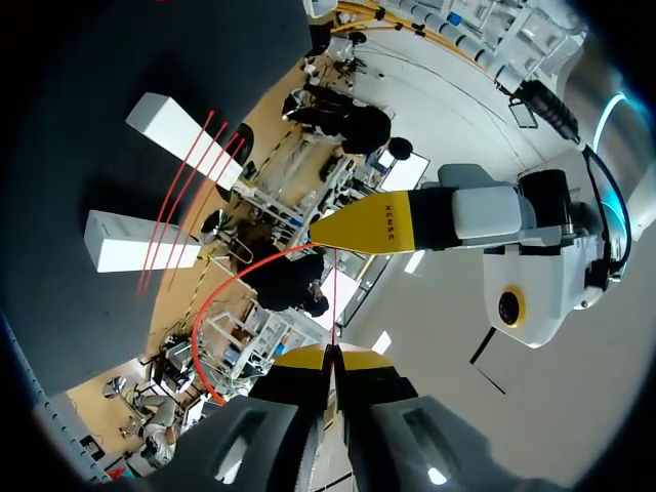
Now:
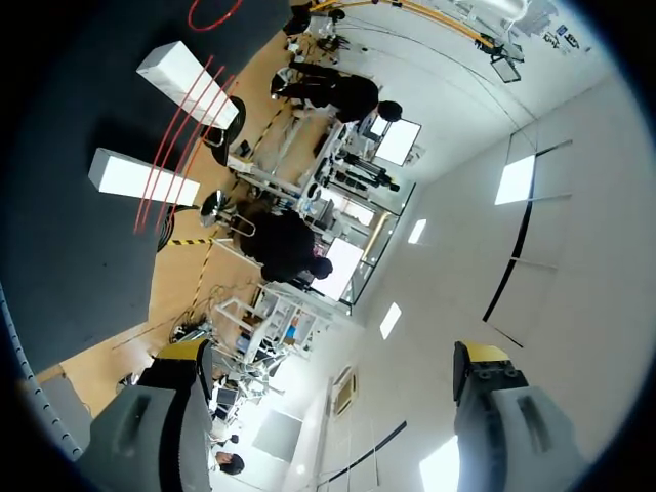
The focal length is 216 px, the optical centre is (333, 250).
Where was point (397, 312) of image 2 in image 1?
[387, 340]
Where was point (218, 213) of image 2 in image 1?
[218, 233]
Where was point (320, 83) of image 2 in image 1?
[333, 111]
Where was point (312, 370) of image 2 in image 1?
hidden
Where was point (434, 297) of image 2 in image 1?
[424, 332]
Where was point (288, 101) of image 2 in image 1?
[299, 124]
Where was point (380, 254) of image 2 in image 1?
[376, 279]
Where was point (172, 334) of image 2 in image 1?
[163, 343]
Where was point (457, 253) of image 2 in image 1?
[452, 291]
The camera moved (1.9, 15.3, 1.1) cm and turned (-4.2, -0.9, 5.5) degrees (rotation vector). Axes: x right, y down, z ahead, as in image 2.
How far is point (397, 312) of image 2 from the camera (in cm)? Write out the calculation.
Same point in image 1: (387, 340)
Lens distortion: too large to triangulate
Depth ≈ 357.0 cm
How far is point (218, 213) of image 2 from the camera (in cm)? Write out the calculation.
Same point in image 1: (218, 233)
Lens distortion: too large to triangulate
Depth ≈ 181.1 cm
